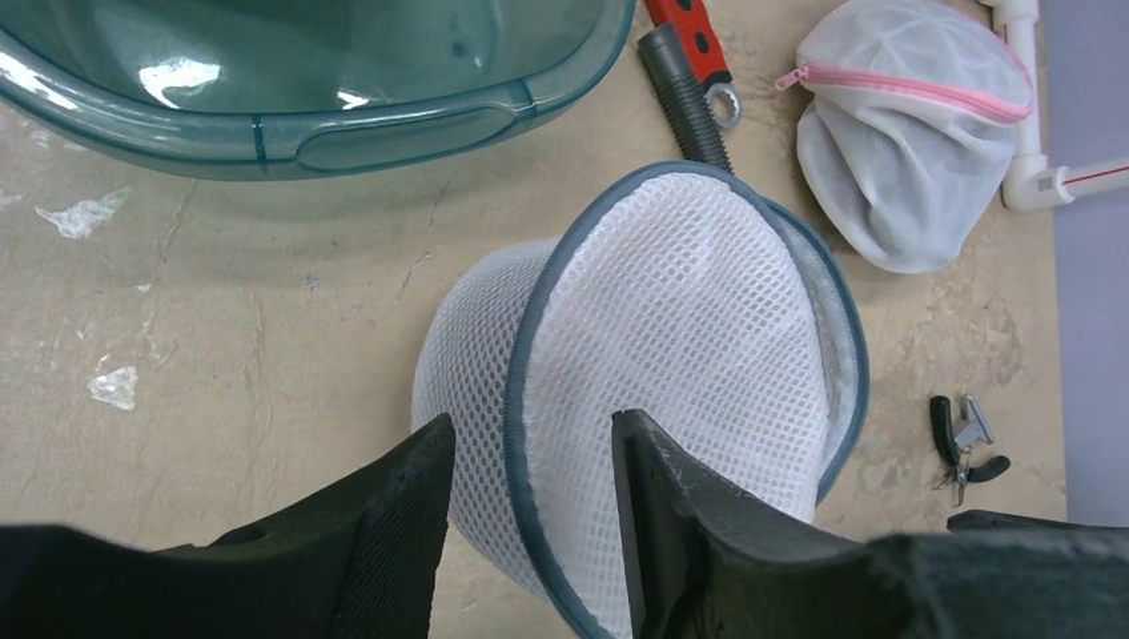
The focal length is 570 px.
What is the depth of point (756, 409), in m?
0.225
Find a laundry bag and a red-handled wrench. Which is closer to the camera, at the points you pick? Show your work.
Laundry bag: at (915, 79), depth ~ 32.1 cm
Red-handled wrench: at (703, 65), depth ~ 35.9 cm
Depths: 32.1 < 35.9
Closer to the camera: laundry bag
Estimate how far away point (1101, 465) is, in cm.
56.8
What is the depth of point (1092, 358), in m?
0.574
